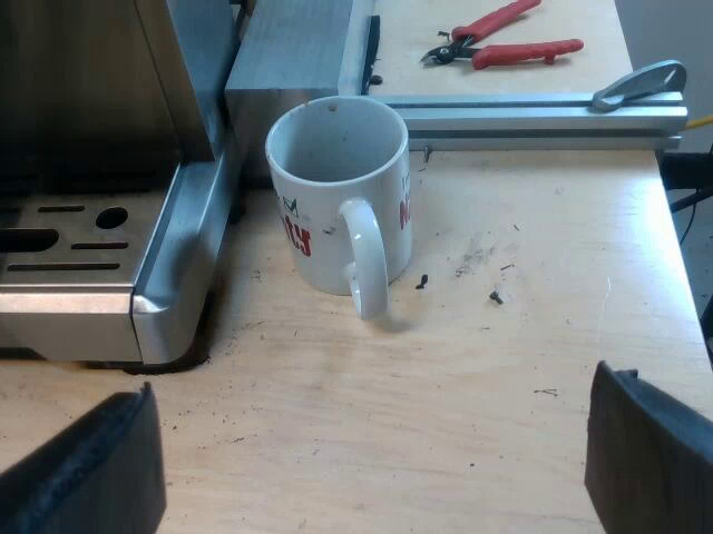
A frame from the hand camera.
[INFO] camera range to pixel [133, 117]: 17.1 in
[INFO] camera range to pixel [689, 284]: 16.9 in
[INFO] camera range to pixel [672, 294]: 16.7 in
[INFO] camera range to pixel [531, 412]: 14.8 in
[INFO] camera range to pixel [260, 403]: 15.5 in
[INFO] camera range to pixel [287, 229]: 16.6 in
